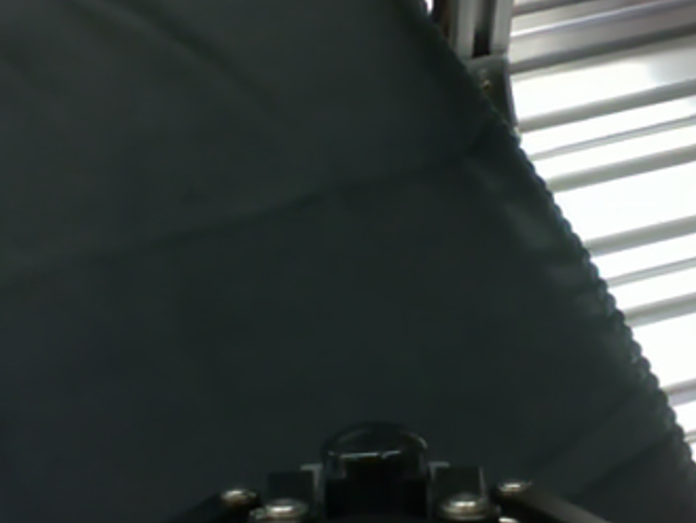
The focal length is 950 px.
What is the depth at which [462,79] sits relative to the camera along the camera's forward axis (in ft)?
1.581

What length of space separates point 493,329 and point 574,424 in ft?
0.183

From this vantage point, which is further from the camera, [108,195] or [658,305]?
[108,195]

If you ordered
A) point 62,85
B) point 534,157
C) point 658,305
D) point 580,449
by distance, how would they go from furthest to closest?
1. point 62,85
2. point 534,157
3. point 658,305
4. point 580,449

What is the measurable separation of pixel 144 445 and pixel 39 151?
0.570ft

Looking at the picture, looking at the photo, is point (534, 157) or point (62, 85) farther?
point (62, 85)

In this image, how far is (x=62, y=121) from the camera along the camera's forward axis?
51.1 cm

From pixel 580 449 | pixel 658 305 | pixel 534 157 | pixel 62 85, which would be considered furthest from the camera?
pixel 62 85

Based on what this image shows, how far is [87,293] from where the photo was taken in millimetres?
461

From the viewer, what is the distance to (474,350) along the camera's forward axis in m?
0.436

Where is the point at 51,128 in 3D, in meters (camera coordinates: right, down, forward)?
(-0.156, -0.070, 0.509)

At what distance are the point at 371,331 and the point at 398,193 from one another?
76 millimetres

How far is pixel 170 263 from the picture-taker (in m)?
0.467

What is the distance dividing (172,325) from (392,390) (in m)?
0.108

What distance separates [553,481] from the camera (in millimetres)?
405

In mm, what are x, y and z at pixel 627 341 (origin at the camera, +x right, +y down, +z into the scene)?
(128, 37, 434)

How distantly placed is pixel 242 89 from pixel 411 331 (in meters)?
0.168

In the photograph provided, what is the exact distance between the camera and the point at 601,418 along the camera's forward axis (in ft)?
1.367

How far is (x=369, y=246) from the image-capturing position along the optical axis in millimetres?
465

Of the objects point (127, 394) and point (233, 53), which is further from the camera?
point (233, 53)

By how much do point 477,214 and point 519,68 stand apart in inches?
3.92

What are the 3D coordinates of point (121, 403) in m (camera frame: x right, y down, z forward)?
(-0.100, 0.063, 0.434)

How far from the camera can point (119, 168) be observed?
49.5 centimetres
